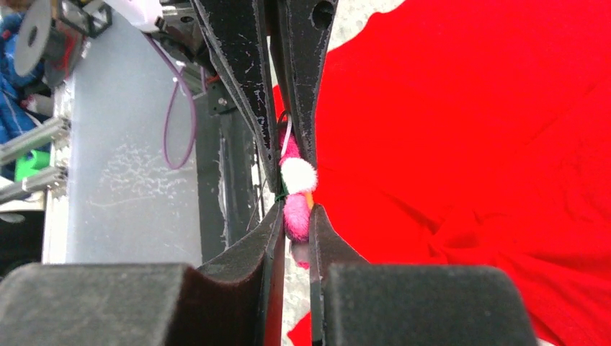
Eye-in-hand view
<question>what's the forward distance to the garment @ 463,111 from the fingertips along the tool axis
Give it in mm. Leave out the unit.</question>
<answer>206</answer>
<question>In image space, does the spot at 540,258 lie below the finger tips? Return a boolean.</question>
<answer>true</answer>
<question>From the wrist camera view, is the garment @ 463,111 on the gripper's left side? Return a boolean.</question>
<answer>false</answer>
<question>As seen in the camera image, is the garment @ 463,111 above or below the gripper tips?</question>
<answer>above</answer>
